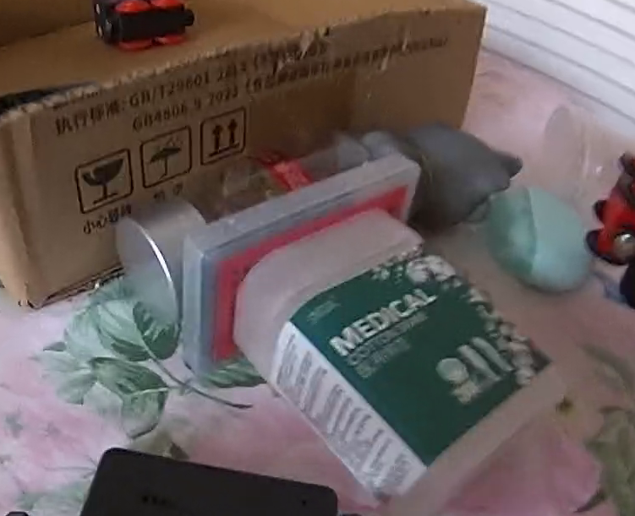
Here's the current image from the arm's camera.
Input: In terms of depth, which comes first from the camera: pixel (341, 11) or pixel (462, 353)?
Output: pixel (462, 353)
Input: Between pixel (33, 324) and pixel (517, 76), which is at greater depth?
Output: pixel (517, 76)
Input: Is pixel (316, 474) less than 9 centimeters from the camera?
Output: no
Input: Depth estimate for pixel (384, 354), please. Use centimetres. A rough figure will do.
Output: 16 centimeters
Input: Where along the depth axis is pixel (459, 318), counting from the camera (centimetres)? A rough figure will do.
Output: 17 centimeters
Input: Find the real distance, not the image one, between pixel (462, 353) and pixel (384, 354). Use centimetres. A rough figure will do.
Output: 2 centimeters
